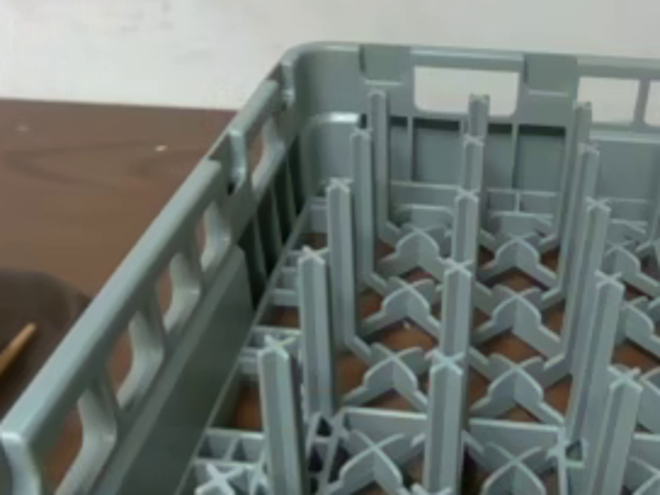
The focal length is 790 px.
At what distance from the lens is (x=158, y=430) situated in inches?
10.99

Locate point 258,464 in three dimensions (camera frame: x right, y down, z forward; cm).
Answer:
(-2.6, 8.3, 30.3)

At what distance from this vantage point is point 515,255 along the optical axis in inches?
16.35

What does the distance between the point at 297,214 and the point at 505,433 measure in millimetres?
196

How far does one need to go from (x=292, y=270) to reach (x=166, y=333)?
134 millimetres

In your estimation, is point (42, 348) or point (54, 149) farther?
point (54, 149)

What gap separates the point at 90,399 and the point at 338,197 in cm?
12.7

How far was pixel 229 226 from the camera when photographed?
0.349 m

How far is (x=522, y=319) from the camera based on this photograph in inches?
14.63

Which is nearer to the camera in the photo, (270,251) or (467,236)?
(467,236)

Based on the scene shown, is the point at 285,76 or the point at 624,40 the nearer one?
the point at 285,76

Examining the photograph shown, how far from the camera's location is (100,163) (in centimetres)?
56.4

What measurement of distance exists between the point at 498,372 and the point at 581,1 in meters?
0.321

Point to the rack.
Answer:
(629, 331)

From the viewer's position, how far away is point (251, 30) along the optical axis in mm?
602

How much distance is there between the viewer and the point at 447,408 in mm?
272

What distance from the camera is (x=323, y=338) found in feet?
0.998

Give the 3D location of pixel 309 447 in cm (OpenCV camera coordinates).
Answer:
(-0.7, 7.8, 30.8)
